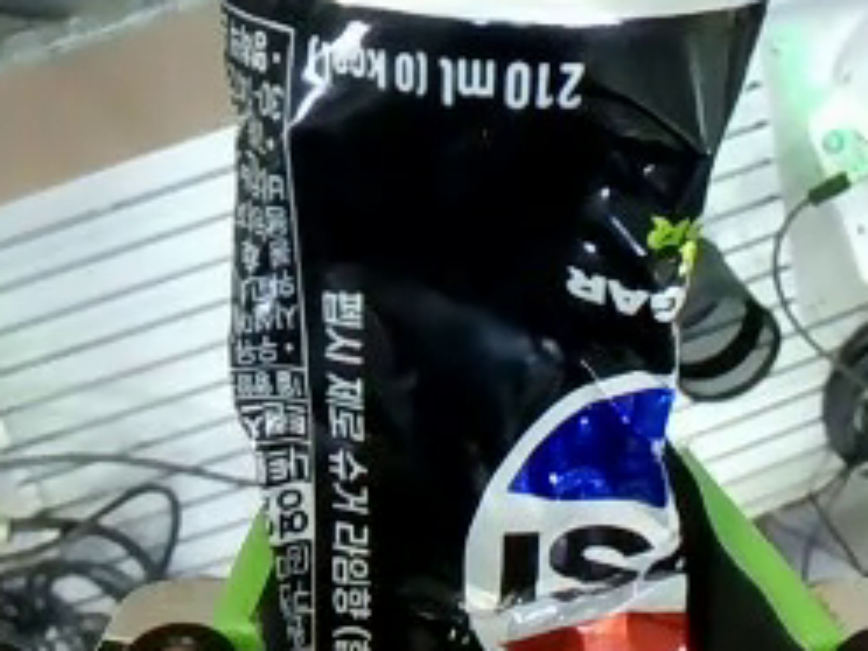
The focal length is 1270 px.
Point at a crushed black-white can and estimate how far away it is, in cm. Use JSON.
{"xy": [477, 222], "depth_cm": 10.7}
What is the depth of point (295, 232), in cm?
11.0
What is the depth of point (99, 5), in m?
0.588
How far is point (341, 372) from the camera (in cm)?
11.2
